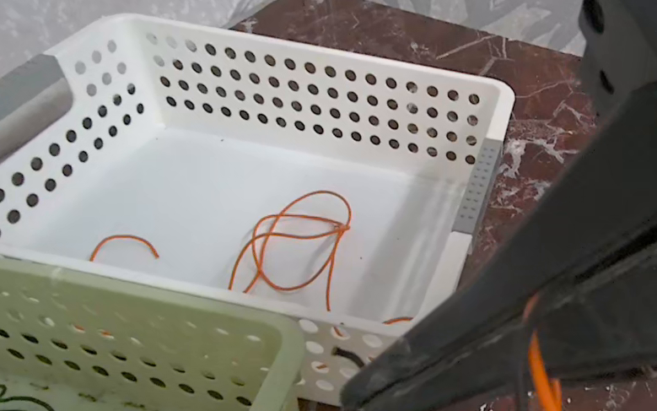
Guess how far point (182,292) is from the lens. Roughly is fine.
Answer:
27 cm
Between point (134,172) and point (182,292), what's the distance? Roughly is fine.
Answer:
22 cm
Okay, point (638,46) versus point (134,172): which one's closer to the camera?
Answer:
point (638,46)
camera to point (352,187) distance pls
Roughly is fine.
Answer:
44 cm
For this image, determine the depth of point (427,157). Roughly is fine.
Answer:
43 cm
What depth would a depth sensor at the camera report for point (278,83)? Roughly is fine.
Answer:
45 cm
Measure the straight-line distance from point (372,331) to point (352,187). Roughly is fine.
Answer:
21 cm
